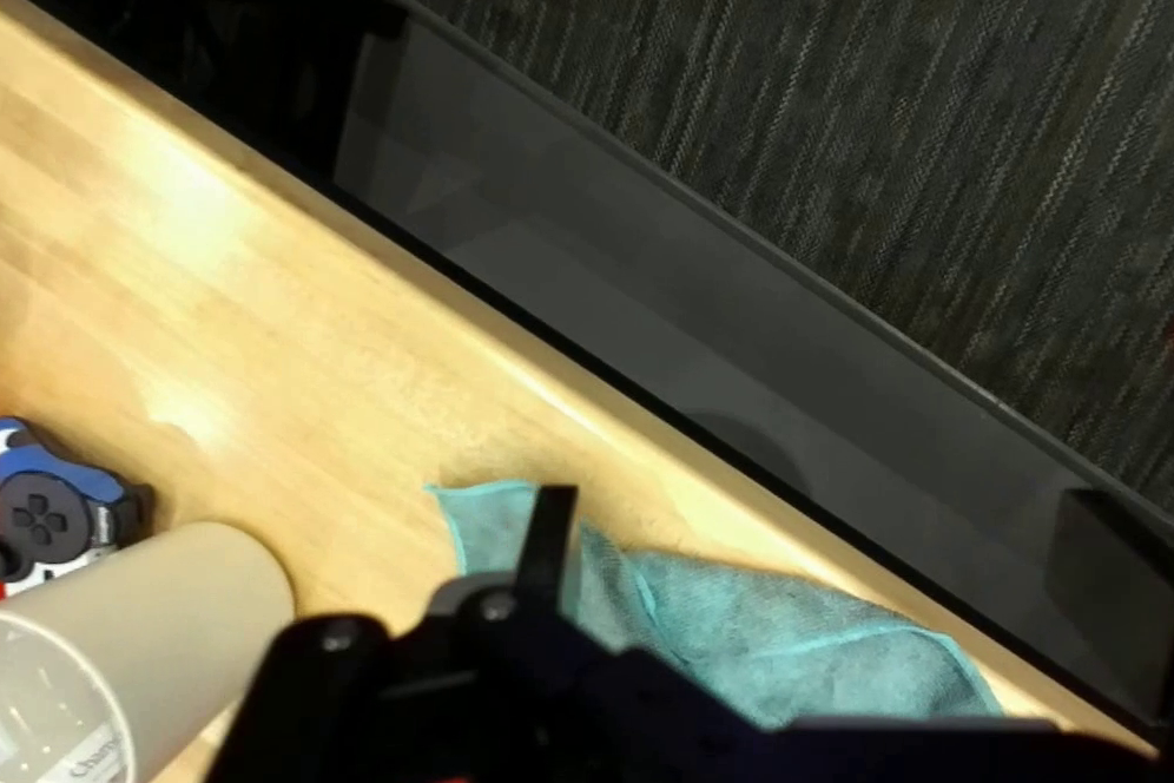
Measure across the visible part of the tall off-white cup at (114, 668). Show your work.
Real span ≈ 8.4 cm
Edges: (37, 588), (186, 743)
Apparent span = sqrt((186 - 37)^2 + (743 - 588)^2) = 215 px
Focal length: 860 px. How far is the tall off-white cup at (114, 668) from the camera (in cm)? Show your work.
Depth = focal length * real span / apparent span = 860 * 8.4 / 215 = 33.6 cm
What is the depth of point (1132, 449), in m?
1.316
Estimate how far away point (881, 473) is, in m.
1.423
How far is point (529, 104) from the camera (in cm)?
136.9
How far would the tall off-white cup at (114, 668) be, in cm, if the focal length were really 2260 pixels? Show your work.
Depth = focal length * real span / apparent span = 2260 * 8.4 / 215 = 88.3 cm
